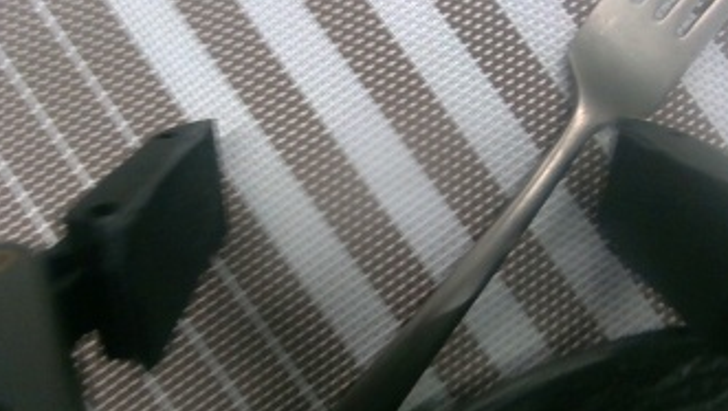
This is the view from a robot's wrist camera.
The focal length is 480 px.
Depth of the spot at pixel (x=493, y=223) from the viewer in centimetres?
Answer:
9.6
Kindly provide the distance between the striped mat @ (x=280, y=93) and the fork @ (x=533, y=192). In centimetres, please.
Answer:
5.5
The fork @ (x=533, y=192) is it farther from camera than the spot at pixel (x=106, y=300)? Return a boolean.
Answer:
true
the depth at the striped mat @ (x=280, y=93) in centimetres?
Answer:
9.7
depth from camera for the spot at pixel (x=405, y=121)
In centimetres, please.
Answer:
9.7
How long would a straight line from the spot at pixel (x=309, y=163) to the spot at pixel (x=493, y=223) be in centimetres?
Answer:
3.9
